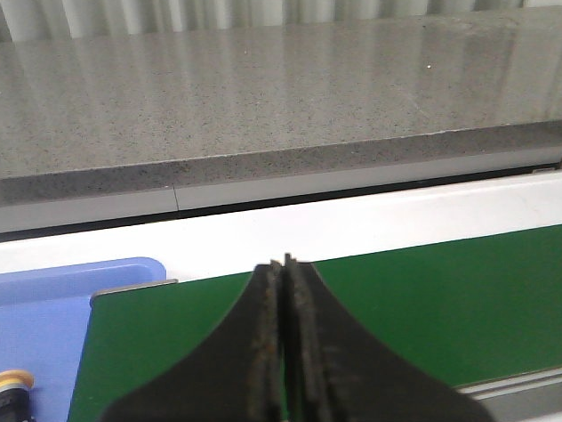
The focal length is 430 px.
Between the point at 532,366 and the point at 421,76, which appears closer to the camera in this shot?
the point at 532,366

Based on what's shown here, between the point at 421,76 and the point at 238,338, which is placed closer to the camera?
the point at 238,338

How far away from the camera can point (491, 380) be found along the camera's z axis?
1.032ft

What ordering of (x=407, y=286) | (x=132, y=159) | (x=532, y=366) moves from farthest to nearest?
(x=132, y=159), (x=407, y=286), (x=532, y=366)

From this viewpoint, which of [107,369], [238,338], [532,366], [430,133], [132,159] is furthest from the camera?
[430,133]

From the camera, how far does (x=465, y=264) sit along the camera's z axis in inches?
16.42

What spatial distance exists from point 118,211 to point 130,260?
12.1 cm

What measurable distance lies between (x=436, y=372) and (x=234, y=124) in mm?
432

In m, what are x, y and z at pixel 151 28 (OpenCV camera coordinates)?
(-0.301, -0.423, 1.002)

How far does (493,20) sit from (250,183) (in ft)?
2.617

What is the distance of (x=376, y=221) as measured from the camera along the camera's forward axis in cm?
59.2

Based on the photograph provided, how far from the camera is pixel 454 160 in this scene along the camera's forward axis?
0.641 metres

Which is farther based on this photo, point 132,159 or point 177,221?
point 177,221

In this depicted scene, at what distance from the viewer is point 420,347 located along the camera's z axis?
351 millimetres

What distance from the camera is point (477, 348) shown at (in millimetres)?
336

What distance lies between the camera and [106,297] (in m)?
0.407

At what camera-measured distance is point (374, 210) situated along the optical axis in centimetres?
60.9

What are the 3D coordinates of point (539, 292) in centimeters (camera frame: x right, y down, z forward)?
(21.8, 6.8, 37.5)

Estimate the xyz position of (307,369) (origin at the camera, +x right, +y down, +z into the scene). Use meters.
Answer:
(0.004, 0.026, 0.072)

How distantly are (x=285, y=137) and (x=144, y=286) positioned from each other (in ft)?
0.933

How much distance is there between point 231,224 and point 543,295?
1.210ft

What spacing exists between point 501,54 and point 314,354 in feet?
2.982

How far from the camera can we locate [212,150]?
0.573 metres
